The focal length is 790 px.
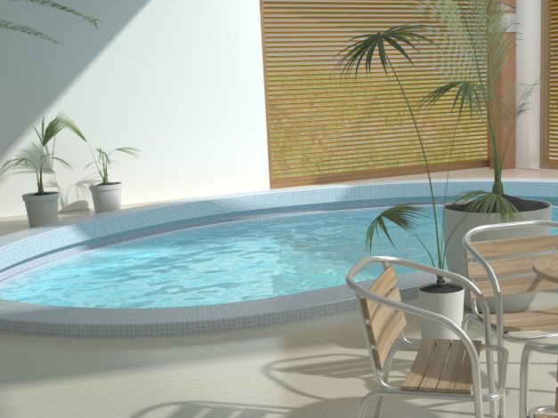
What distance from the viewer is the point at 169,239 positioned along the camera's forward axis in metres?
9.44

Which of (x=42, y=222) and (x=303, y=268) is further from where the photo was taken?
(x=42, y=222)

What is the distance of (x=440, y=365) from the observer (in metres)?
2.90

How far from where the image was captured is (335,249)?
27.3 feet

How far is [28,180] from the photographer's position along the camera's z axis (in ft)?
33.3

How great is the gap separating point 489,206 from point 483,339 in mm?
845

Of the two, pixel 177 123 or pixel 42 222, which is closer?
pixel 42 222

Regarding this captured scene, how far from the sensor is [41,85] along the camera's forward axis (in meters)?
10.1

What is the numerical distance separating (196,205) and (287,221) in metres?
1.21

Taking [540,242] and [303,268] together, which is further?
[303,268]

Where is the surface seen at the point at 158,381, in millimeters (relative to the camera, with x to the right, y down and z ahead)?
(-596, 861, 3917)

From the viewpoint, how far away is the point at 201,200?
10256 mm

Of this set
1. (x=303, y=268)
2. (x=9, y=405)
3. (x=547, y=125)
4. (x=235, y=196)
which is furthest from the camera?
(x=547, y=125)

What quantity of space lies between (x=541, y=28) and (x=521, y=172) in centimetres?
228

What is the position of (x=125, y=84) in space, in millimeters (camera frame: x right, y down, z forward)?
(-2001, -1633, 10532)

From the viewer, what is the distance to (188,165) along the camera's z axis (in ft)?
36.1

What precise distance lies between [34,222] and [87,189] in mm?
1332

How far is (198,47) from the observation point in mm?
10877

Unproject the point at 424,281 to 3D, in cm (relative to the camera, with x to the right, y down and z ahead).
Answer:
(99, 49, 533)

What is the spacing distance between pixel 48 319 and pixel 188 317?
882 millimetres

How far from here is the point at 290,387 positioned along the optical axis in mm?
3738

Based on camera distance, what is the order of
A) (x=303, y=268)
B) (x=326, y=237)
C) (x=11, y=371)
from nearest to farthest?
(x=11, y=371)
(x=303, y=268)
(x=326, y=237)

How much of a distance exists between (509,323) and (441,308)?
724 millimetres
